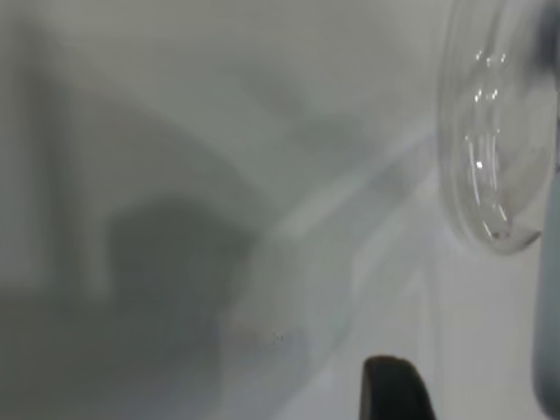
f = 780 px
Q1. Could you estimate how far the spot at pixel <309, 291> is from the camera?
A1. Around 5.9 inches.

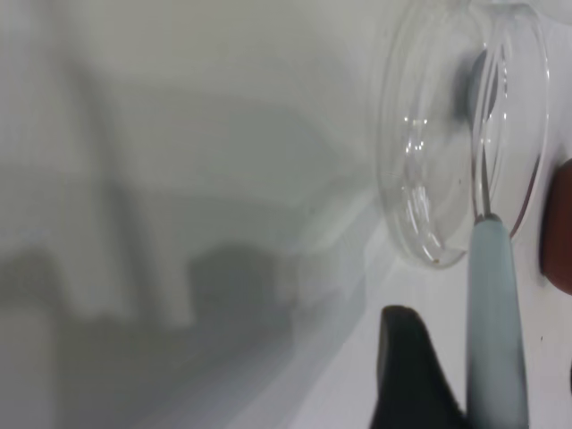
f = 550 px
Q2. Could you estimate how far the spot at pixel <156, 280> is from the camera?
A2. Around 3.8 inches.

